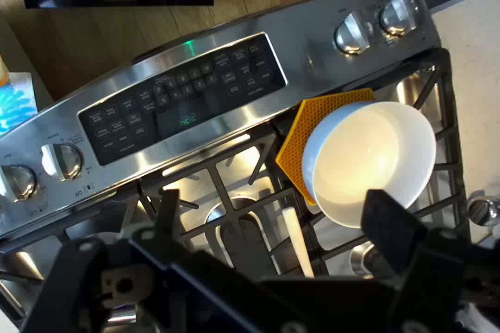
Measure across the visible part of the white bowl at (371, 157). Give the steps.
Real span ≈ 19.2 cm
Opposite edges: (306, 186), (434, 132)
Apparent span = √((434 - 306)² + (186 - 132)²) = 139 px
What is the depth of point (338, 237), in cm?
61.0
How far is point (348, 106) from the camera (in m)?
0.48
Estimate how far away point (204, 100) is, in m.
0.48
